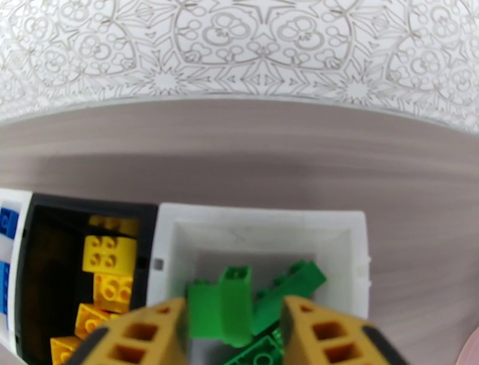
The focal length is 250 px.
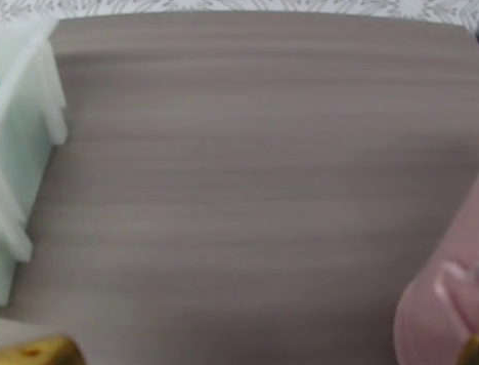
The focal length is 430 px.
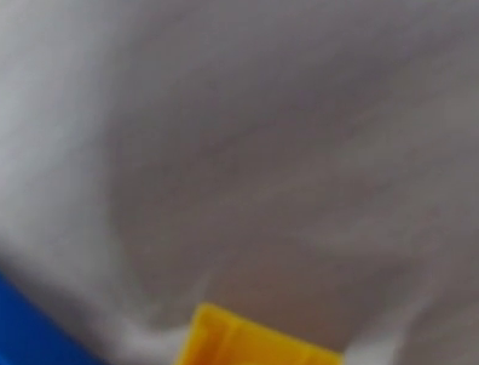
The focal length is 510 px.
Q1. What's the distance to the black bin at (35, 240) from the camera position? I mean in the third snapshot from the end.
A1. The distance between the camera and the black bin at (35, 240) comes out to 5.5 inches.

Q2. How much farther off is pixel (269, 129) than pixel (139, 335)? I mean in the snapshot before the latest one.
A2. Seen from the camera, pixel (269, 129) lies further off than pixel (139, 335) by about 3.7 inches.

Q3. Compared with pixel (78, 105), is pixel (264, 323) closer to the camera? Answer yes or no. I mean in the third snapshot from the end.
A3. yes

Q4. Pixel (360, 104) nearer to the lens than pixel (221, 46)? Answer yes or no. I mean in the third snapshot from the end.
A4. no

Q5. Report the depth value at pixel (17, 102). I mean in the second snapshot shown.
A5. From where the picture was taken, pixel (17, 102) is about 8.0 inches away.

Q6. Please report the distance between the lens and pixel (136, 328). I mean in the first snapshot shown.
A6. The distance between the lens and pixel (136, 328) is 2.7 inches.

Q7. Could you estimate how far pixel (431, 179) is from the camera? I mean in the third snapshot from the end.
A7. Along the camera's viewing axis, pixel (431, 179) is 8.7 inches out.

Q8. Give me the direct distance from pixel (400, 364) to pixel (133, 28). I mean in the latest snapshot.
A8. The estimated distance from pixel (133, 28) to pixel (400, 364) is 3.2 inches.

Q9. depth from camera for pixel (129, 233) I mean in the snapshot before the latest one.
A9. The camera depth at pixel (129, 233) is 8.9 inches.

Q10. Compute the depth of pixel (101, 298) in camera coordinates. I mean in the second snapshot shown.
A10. The camera sees pixel (101, 298) at a depth of 7.9 inches.

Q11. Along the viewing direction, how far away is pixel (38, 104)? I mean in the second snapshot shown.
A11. The distance between the lens and pixel (38, 104) is 9.2 inches.

